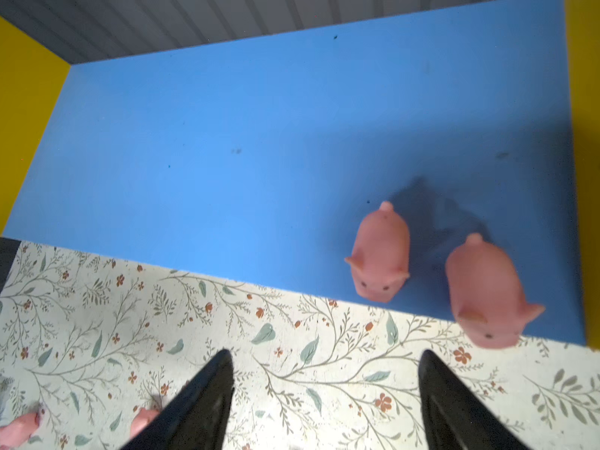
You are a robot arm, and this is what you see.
For the fingers to point straight at the pink pig at pixel (492,311), how much horizontal and vertical travel is needed?

right: 0.074 m, up: 0.004 m

gripper pushed 0.0074 m where it points... still short of the pink pig at pixel (492,311)? Return a boolean.

true

